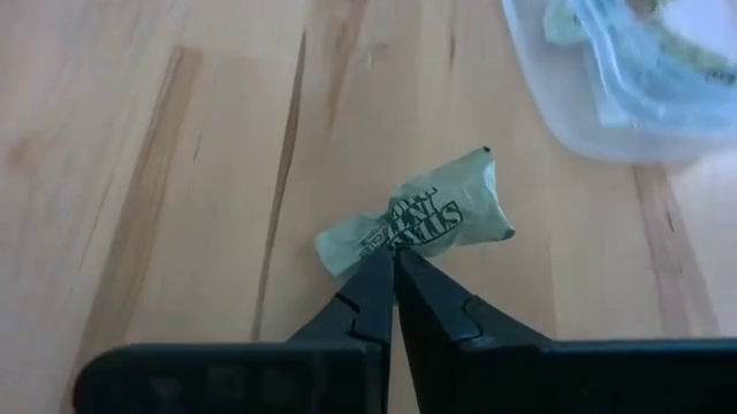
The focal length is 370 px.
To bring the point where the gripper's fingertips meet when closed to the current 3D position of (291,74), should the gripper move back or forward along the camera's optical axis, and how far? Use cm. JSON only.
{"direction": "forward", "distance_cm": 1.8}

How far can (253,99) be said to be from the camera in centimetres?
12.3

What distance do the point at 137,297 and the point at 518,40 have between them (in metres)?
0.15

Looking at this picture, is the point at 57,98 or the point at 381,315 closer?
the point at 381,315

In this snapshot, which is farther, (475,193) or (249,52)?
(249,52)

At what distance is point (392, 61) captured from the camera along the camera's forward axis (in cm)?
13.3

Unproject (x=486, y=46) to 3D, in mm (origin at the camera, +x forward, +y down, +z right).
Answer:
(139, -59, 45)

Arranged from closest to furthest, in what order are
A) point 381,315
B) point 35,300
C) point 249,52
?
1. point 381,315
2. point 35,300
3. point 249,52

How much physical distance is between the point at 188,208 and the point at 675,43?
0.580 ft

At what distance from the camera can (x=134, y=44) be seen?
0.12 m

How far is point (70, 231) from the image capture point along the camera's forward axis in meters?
0.10

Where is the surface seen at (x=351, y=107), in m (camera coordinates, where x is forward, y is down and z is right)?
(0.125, -0.033, -0.005)

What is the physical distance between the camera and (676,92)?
13.1 cm

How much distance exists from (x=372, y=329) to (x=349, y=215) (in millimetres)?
55

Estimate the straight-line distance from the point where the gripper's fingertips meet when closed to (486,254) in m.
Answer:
0.03

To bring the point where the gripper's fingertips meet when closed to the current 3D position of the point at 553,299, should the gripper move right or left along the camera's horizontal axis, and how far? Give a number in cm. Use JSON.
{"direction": "right", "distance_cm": 4.5}

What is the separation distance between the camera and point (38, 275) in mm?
100

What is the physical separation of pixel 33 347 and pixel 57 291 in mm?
14

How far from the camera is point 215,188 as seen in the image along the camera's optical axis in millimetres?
112

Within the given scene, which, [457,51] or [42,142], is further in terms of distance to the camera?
[457,51]

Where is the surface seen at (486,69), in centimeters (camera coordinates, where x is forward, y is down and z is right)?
(13.6, -4.9, 4.4)

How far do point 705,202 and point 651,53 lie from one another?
0.183ft

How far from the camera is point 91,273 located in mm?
101

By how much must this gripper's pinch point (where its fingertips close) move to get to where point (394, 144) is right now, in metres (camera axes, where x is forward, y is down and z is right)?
(0.013, -0.038, -0.001)

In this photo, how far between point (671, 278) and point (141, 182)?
166mm

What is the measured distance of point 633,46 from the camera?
0.13 m

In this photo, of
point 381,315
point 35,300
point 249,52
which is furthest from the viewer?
point 249,52
